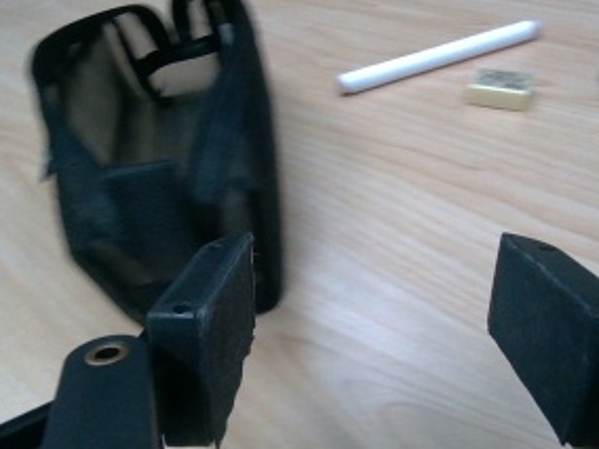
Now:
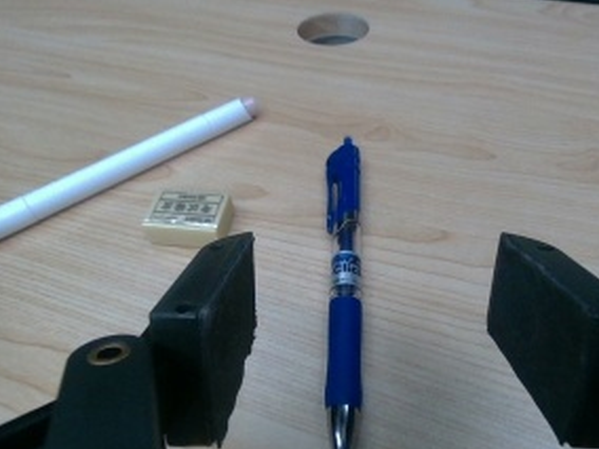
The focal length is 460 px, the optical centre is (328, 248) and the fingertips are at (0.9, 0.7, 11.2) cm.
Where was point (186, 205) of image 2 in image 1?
[503, 77]
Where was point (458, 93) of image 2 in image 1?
out of view
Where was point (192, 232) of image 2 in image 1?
[507, 95]
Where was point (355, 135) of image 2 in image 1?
out of view
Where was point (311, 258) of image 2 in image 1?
[597, 124]
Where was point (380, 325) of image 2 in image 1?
out of view
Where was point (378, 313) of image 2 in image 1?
out of view
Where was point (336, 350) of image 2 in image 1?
out of view
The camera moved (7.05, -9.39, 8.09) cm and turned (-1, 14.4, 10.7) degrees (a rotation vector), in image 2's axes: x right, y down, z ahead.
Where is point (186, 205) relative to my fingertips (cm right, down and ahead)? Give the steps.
Match in image 1: (503, 77)
Lens distortion: small
Without the rotation = (503, 77) rotated by (1, -14.4, -10.7) degrees = (348, 59)
Disparity in x = 348 - 186 = 162 px
Pixels from centre = 348 - 328 = 20 px
Depth = (focal length * move right - pixels from centre * move ahead) / disparity = (460 * 7.05 - 20 * 8.09) / 162 = (3243 - 161.8) / 162 = 3081.2 / 162 = 19.0 cm
Right of the camera = (x - centre x) * depth / focal length = (186 - 328) * 19.0 / 460 = -5.9 cm
Down from the camera = (y - centre y) * depth / focal length = (205 - 248) * 19.0 / 460 = -1.8 cm
From the fingertips = (right, down, depth) - fingertips = (-5.9, -1.8, 19.0) - (0.9, 0.7, 11.2) = (-6.8, -2.5, 7.8) cm
Between the fingers? no
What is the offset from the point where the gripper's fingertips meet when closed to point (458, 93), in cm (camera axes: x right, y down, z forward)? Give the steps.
Match in image 1: out of view, so can't triangulate
Estimated depth: about 25.8 cm
Right of the camera = (x - centre x) * depth / focal length = (458 - 328) * 25.8 / 460 = 7.3 cm
Down from the camera = (y - centre y) * depth / focal length = (93 - 248) * 25.8 / 460 = -8.7 cm
From the fingertips = (right, down, depth) - fingertips = (7.3, -8.7, 25.8) - (0.9, 0.7, 11.2) = (6.4, -9.4, 14.6) cm
Between the fingers? no
